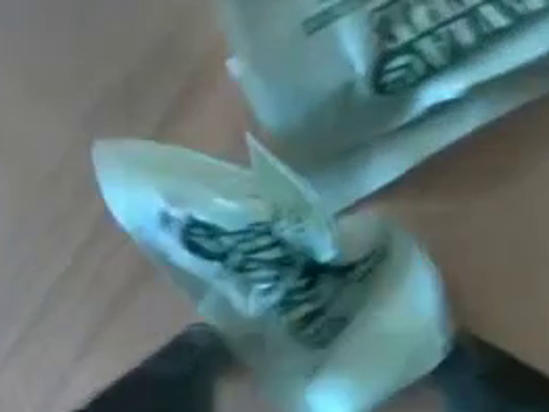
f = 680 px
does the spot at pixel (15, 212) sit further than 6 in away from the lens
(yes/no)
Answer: no
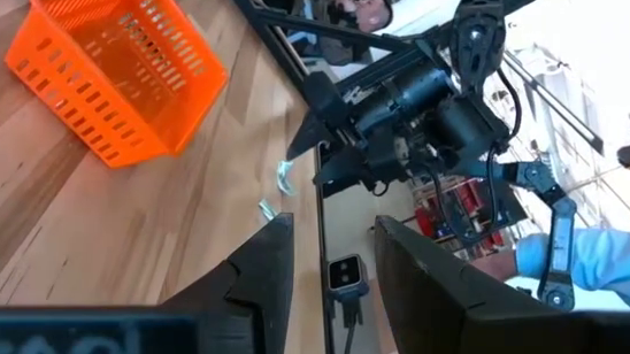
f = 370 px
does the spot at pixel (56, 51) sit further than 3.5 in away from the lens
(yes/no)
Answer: yes
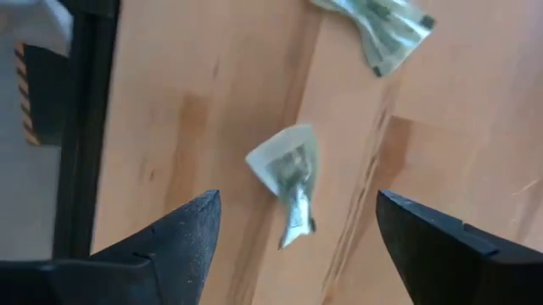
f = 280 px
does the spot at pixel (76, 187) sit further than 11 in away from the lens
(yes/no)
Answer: no
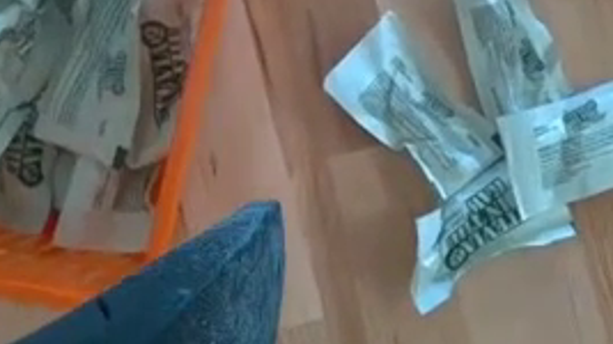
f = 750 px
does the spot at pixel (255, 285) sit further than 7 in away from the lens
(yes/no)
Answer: no
